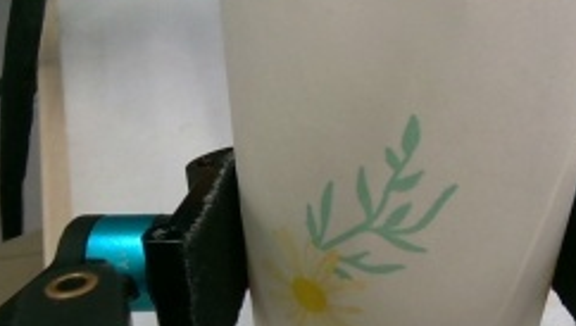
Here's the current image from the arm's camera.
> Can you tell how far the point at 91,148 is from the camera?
29.2 centimetres
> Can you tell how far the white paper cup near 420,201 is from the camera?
6.8 centimetres
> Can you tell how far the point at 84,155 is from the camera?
28.8 centimetres
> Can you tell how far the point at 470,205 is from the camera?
6.7 centimetres
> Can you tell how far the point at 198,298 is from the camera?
7.6 centimetres
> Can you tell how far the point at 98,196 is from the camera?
26.6 centimetres
